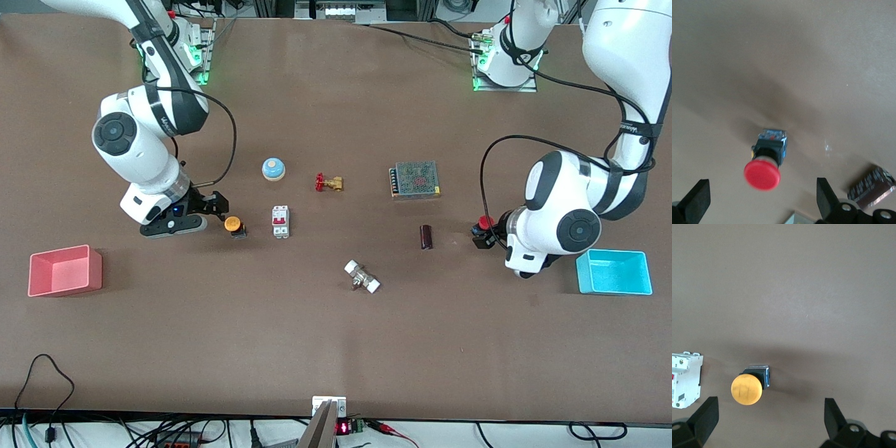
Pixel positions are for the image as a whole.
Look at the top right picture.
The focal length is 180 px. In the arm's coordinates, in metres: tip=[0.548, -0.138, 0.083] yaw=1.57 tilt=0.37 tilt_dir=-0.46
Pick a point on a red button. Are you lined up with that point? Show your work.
Red button: pixel (761, 175)
Spot straight below the gripper: (769, 166)
Offset right in the image ~ -0.008 m
Offset up in the image ~ -0.008 m
Image right, in the arm's axes = (cos(yaw), sin(yaw)) = (cos(1.57), sin(1.57)) = (0.001, 1.000)
Image up, in the arm's axes = (-sin(yaw), cos(yaw)) = (-1.000, 0.001)
Move = offset right * image right + offset up * image up = -0.008 * (0.001, 1.000) + (-0.008) * (-1.000, 0.001) = (0.008, -0.008) m
Goal = tip + move = (0.548, -0.138) + (0.008, -0.008) = (0.556, -0.146) m
Length of the move = sqrt(0.008**2 + (-0.008)**2) = 0.011 m
Lined up (within 0.02 m)? 0.011 < 0.02, so yes
